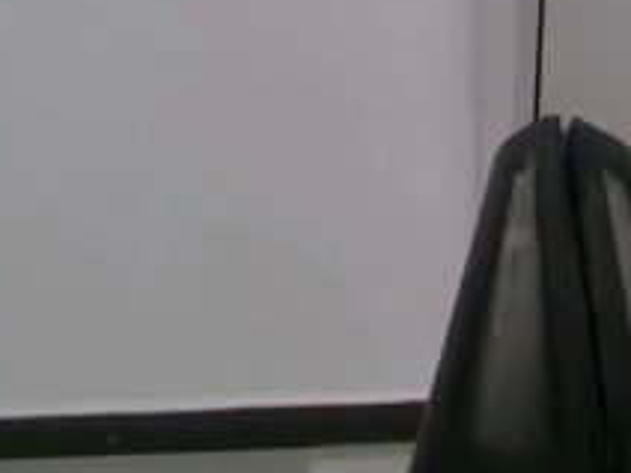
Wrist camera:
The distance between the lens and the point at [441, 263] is 31.7 inches.
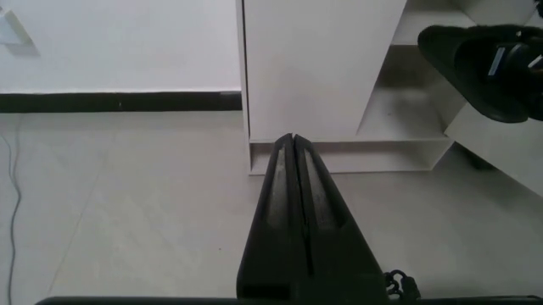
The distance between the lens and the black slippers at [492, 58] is 12.7 inches.
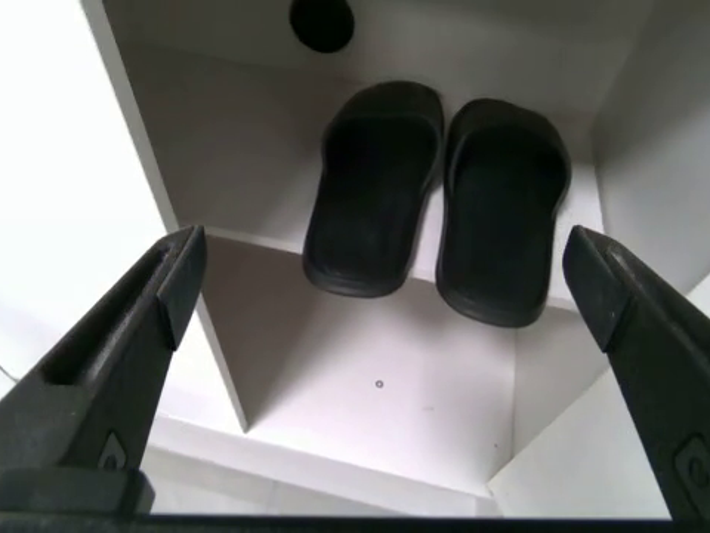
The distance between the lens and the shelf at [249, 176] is 15.3 inches.
